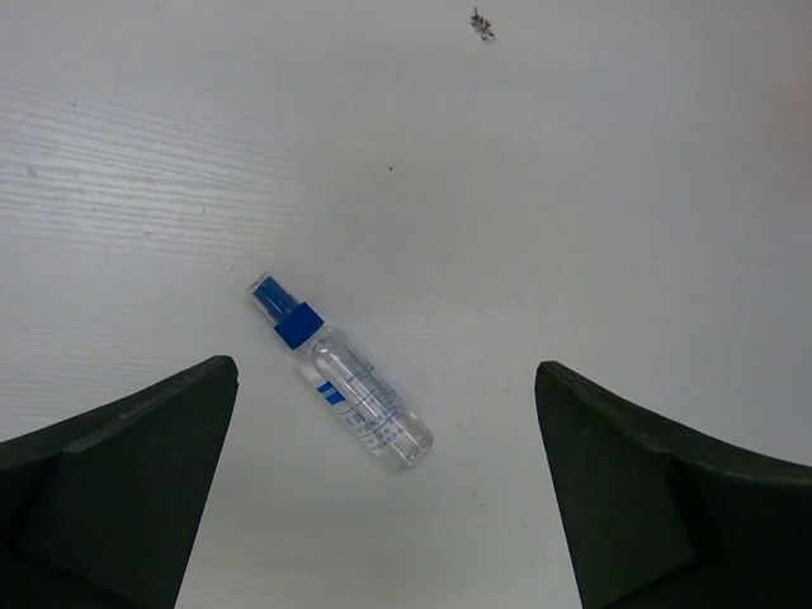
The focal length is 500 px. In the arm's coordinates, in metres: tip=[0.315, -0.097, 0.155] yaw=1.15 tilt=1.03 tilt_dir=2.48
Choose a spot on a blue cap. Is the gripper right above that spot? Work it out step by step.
Blue cap: at (297, 322)
Where the gripper would land: (307, 365)
Error right in the image ≈ -0.005 m
Error up in the image ≈ 0.022 m
Image right, in the arm's axes = (cos(yaw), sin(yaw)) = (cos(1.15), sin(1.15)) = (0.408, 0.913)
Image up, in the arm's axes = (-sin(yaw), cos(yaw)) = (-0.913, 0.408)
Move = error right · image right + error up · image up = -0.005 · (0.408, 0.913) + 0.022 · (-0.913, 0.408) = (-0.022, 0.004) m
Goal = tip + move = (0.315, -0.097) + (-0.022, 0.004) = (0.293, -0.093) m
Length of the move = √((-0.022)² + 0.004²) = 0.022 m
Lined up (within 0.02 m)? 0.022 ≥ 0.02, so no
